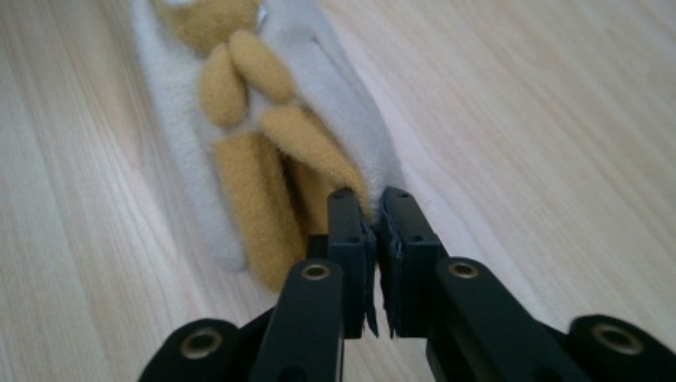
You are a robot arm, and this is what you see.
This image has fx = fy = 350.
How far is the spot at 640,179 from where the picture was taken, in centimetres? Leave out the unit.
19.0

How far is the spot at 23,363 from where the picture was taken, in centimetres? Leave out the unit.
13.5

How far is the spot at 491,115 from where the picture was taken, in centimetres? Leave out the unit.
19.6

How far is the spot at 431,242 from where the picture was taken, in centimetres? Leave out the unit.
7.4

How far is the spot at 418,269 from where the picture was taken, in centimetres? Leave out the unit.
7.5

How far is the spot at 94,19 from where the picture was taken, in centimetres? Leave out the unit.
19.7

